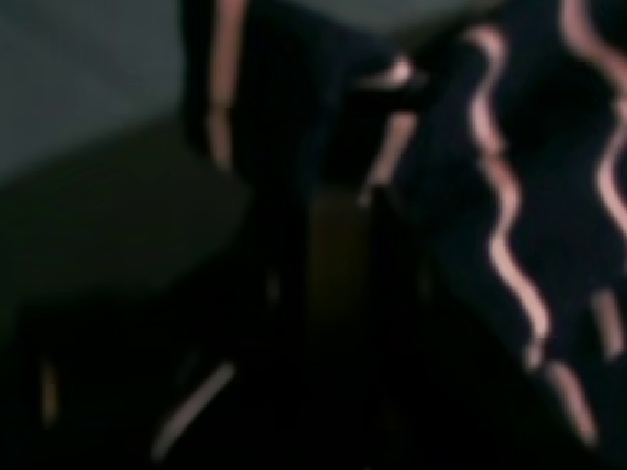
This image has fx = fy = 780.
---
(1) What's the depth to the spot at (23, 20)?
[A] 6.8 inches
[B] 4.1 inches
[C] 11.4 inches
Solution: [A] 6.8 inches
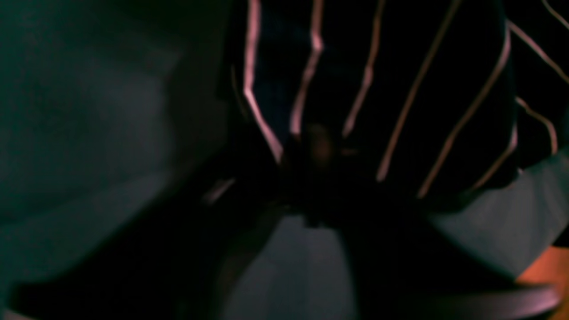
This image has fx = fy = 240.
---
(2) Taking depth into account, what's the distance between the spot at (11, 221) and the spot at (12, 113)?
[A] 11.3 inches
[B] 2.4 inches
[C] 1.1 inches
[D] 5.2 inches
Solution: [C] 1.1 inches
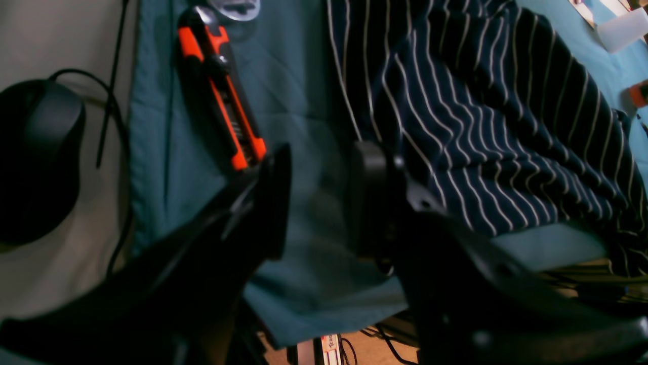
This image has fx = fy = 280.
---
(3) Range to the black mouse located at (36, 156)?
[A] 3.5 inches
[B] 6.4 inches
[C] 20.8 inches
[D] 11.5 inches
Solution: [B] 6.4 inches
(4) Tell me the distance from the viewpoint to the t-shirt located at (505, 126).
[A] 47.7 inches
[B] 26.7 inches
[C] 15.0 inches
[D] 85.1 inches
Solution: [C] 15.0 inches
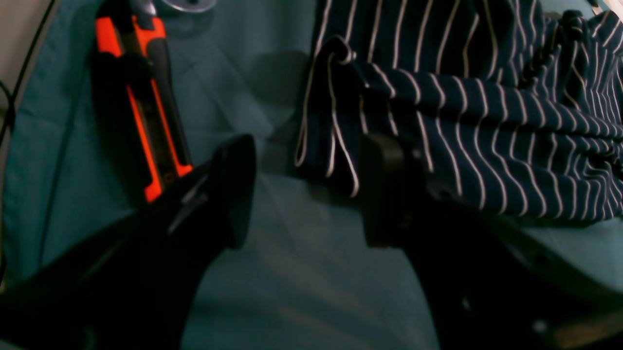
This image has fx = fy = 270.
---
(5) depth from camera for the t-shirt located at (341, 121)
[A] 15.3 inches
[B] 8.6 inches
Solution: [B] 8.6 inches
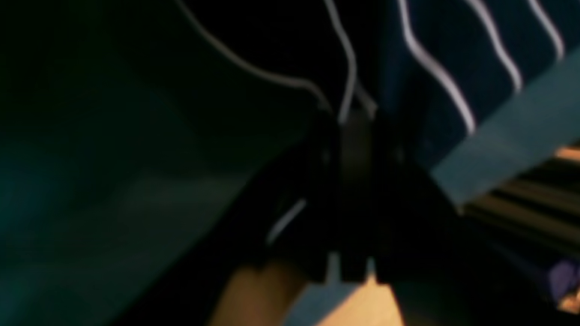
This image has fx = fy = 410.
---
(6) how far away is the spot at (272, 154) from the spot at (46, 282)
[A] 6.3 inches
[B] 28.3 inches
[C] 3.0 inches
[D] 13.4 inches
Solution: [C] 3.0 inches
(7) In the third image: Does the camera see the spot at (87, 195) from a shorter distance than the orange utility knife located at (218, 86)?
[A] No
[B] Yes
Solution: [B] Yes
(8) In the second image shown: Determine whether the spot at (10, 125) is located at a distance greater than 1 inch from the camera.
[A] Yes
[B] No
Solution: [A] Yes
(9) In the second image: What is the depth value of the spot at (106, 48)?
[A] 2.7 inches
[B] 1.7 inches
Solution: [A] 2.7 inches
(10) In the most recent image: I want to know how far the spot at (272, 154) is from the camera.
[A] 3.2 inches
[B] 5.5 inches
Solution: [B] 5.5 inches
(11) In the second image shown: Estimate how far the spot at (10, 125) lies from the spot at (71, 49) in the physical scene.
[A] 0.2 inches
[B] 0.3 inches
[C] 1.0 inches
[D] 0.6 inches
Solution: [C] 1.0 inches
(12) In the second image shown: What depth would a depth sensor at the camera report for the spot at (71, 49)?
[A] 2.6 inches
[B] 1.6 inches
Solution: [A] 2.6 inches
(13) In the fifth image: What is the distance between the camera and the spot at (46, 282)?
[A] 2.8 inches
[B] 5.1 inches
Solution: [B] 5.1 inches
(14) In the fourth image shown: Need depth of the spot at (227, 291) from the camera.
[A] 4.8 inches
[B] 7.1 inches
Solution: [B] 7.1 inches
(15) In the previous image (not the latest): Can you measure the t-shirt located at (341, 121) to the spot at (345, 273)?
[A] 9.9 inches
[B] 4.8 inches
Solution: [B] 4.8 inches
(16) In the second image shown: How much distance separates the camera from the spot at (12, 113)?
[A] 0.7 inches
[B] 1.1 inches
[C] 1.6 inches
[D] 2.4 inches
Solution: [D] 2.4 inches
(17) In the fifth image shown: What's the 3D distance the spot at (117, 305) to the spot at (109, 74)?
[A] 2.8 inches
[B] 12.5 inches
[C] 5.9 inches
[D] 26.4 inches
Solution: [A] 2.8 inches
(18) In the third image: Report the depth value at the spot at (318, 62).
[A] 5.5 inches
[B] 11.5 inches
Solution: [B] 11.5 inches
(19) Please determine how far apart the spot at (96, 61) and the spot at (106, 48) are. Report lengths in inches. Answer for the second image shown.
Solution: 0.2 inches
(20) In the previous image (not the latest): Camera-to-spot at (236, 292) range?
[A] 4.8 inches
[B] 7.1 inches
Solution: [B] 7.1 inches
